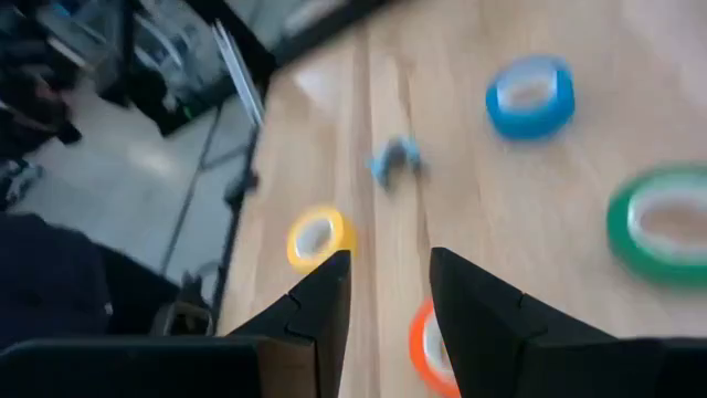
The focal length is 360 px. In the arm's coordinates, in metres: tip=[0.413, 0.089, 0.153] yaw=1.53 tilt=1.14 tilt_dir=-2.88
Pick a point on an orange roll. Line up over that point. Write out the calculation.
Orange roll: pixel (435, 348)
Spot straight below the gripper: (513, 371)
Gap right in the image: about -0.038 m
Gap up in the image: about 0.014 m
Image right, in the arm's axes = (cos(yaw), sin(yaw)) = (cos(1.53), sin(1.53)) = (0.041, 0.999)
Image up, in the arm's axes = (-sin(yaw), cos(yaw)) = (-0.999, 0.041)
Move = gap right * image right + gap up * image up = -0.038 * (0.041, 0.999) + 0.014 * (-0.999, 0.041) = (-0.016, -0.037) m
New position = tip + move = (0.413, 0.089) + (-0.016, -0.037) = (0.397, 0.052) m
Distance to move = sqrt((-0.016)^2 + (-0.037)^2) = 0.040 m
Lined up to begin with (within 0.02 m)? 0.040 >= 0.02, so no
